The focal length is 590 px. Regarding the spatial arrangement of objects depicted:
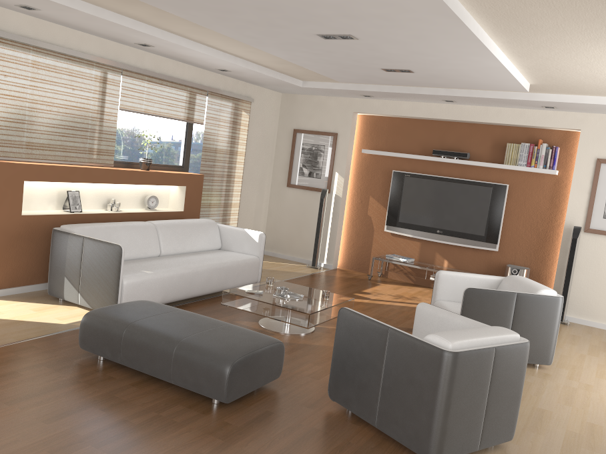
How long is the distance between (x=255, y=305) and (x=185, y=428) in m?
2.19

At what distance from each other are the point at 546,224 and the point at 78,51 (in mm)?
5819

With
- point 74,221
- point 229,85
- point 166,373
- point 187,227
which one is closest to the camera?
point 166,373

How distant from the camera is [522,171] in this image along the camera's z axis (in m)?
7.66

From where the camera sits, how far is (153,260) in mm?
5894

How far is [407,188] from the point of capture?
832 centimetres

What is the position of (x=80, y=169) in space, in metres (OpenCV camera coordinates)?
(-2.21, -0.57, 5.86)

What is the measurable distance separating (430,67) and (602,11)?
2.04 metres

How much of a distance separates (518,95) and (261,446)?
201 inches

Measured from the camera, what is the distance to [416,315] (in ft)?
13.7

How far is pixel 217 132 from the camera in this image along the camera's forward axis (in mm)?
7797

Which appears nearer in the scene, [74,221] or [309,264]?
[74,221]

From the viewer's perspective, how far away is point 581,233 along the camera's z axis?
23.4 ft

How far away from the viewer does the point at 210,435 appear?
323 cm

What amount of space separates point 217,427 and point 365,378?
905mm

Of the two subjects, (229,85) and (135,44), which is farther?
(229,85)

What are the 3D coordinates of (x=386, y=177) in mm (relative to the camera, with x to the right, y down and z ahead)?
(1201, -714, 8559)

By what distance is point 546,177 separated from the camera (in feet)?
24.7

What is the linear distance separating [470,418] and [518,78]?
345 cm

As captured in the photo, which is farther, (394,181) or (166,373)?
(394,181)

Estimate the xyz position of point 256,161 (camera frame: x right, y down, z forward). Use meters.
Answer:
(-0.69, -0.98, 8.75)

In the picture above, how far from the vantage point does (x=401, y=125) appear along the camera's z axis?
8412 mm

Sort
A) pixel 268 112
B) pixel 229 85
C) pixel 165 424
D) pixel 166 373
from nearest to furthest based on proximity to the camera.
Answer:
pixel 165 424, pixel 166 373, pixel 229 85, pixel 268 112
